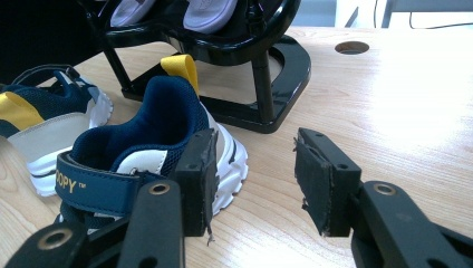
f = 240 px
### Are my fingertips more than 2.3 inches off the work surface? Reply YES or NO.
YES

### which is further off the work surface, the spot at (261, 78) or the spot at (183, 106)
the spot at (183, 106)

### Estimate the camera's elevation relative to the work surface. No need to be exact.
approximately 7 inches

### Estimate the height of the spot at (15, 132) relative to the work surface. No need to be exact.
approximately 3 inches

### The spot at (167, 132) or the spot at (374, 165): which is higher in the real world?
the spot at (167, 132)

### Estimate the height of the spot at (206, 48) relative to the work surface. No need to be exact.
approximately 4 inches

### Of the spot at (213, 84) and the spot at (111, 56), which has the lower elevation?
the spot at (213, 84)

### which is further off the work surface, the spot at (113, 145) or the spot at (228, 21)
the spot at (228, 21)

